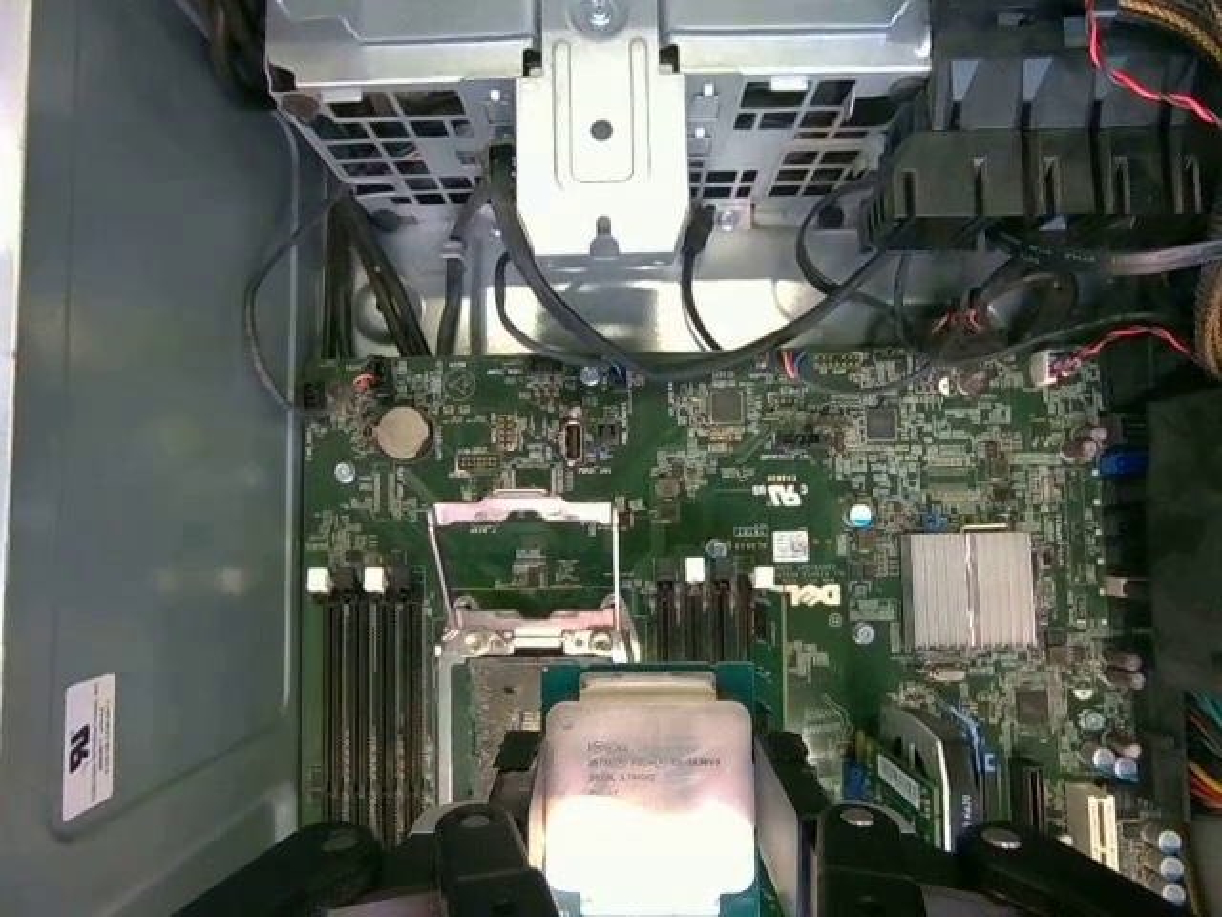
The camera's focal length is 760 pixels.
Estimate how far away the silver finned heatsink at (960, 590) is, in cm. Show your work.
Actual size ≈ 4.6 cm
Edge pixels: (903, 593), (1033, 588)
Size in the image = sqrt((1033 - 903)^2 + (593 - 588)^2) = 130 px
Depth = focal length * actual size / size in the image = 760 * 4.6 / 130 = 26.9 cm
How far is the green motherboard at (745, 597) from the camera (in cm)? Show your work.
Actual size ≈ 29.4 cm
Edge pixels: (304, 597), (1102, 597)
Size in the image = 1102 - 304 = 798 px
Depth = focal length * actual size / size in the image = 760 * 29.4 / 798 = 28.0 cm
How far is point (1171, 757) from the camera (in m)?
0.260
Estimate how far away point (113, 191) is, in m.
0.185
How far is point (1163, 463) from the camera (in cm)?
25.0
